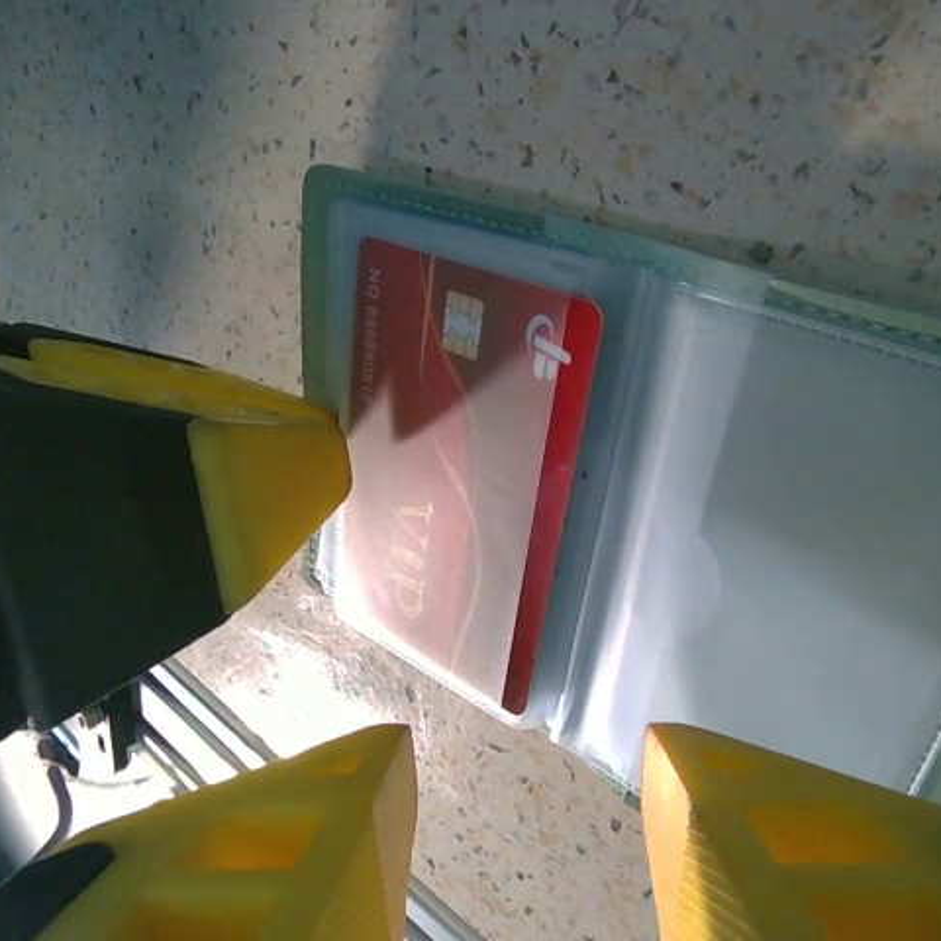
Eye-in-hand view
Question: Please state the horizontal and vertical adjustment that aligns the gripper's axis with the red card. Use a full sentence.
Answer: Before approaching the red card, the arm must first move 0.9 cm to the left and 1.3 cm up.

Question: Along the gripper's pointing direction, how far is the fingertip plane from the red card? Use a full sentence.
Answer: The forward distance from the fingertips along the tool axis to the red card is 6.2 cm.

